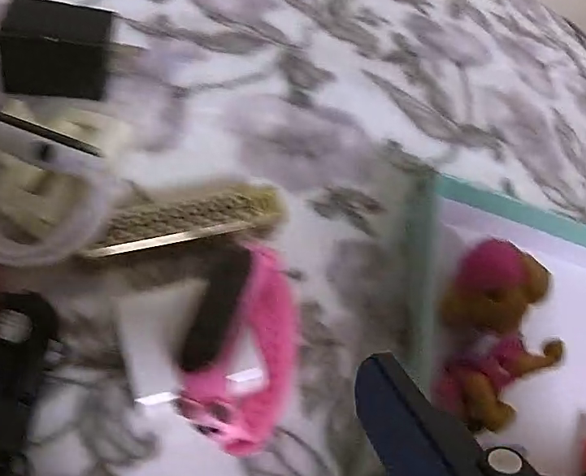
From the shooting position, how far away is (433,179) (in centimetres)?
21.4

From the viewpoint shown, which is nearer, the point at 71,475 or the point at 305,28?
the point at 71,475

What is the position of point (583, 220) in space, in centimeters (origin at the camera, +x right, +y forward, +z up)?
(19.3, 28.6, 0.9)

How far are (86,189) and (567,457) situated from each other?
0.824ft

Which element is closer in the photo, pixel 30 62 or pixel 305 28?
pixel 30 62

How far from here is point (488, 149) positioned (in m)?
0.278

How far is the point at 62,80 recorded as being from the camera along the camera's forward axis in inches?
7.72

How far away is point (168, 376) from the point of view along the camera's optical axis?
0.477 ft

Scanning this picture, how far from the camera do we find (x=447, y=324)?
8.34 inches

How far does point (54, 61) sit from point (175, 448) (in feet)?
0.541

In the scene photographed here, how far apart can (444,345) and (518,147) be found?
150mm

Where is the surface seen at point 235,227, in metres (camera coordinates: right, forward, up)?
(-0.021, 0.185, 0.004)

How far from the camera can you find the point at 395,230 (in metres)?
0.232

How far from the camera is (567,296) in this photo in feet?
0.814

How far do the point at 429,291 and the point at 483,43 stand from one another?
23.4 cm

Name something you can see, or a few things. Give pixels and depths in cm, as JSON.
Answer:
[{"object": "toy dog", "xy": [488, 331], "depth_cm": 19.0}]

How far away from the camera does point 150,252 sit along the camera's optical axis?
17.7cm

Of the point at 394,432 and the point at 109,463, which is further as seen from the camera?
the point at 109,463
